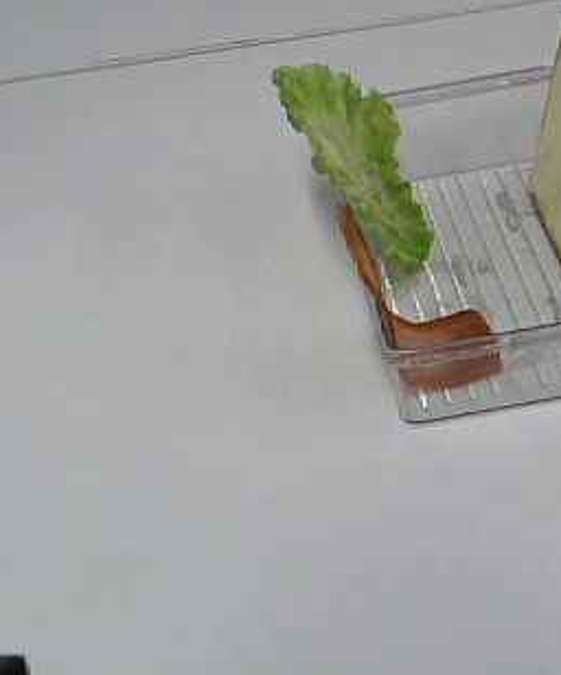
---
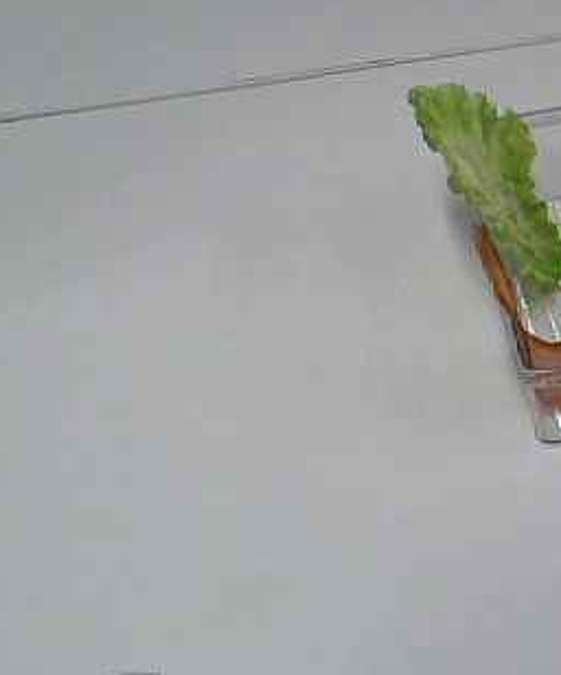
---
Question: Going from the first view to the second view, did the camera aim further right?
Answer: No.

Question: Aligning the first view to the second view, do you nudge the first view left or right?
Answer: Right.

